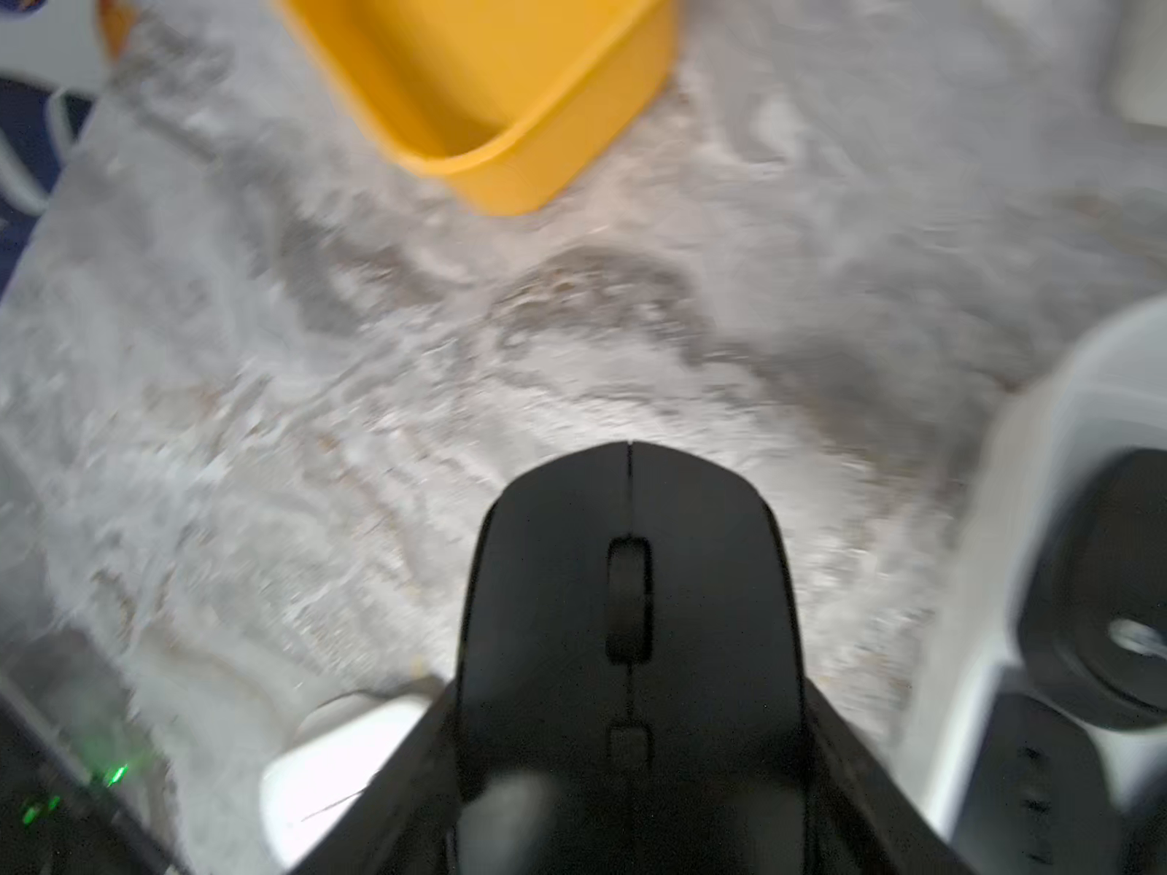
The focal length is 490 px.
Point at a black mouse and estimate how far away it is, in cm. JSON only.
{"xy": [633, 739], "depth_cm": 6.9}
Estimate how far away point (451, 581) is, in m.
0.252
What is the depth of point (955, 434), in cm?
21.6
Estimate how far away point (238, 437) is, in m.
0.288
